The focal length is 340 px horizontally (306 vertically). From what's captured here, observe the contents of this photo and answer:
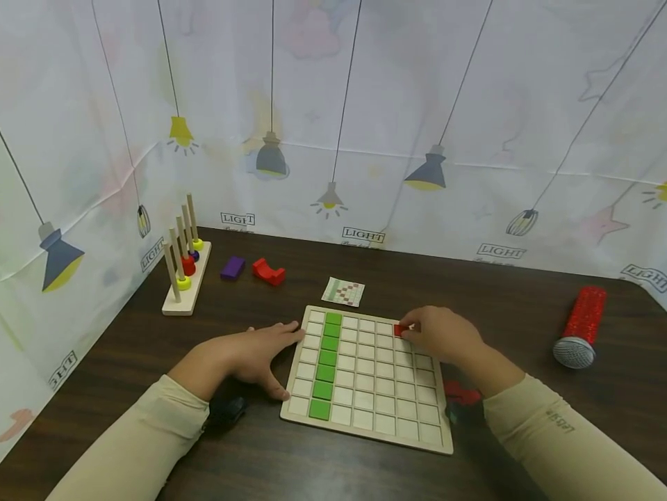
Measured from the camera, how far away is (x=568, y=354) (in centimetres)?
56.3

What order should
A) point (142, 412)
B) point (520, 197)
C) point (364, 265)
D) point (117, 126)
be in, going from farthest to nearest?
point (364, 265) > point (520, 197) > point (117, 126) > point (142, 412)

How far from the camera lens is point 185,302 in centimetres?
58.3

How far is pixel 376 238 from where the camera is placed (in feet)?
2.547

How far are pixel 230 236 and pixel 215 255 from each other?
73 millimetres

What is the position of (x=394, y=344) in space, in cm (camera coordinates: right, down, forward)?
(9.8, 16.9, 57.2)

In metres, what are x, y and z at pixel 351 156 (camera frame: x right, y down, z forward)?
(0.032, -0.193, 0.642)

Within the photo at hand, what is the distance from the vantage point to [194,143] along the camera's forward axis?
65.6 cm

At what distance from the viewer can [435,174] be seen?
0.644 m

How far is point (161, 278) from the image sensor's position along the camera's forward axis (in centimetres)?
64.3

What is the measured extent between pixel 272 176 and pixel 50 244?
421 mm

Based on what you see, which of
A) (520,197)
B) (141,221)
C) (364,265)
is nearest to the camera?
(141,221)

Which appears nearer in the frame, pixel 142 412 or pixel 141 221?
pixel 142 412

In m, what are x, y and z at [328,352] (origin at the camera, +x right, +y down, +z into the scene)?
(-0.008, 0.178, 0.541)

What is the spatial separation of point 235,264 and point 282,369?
0.267 metres

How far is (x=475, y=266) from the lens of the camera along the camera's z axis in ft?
2.576

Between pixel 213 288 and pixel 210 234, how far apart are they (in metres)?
0.204

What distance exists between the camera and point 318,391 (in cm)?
48.6

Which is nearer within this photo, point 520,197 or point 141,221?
point 141,221

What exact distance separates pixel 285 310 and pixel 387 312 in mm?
181

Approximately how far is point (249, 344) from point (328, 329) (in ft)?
0.624

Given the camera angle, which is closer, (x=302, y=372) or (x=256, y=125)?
(x=302, y=372)

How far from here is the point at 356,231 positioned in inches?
30.48
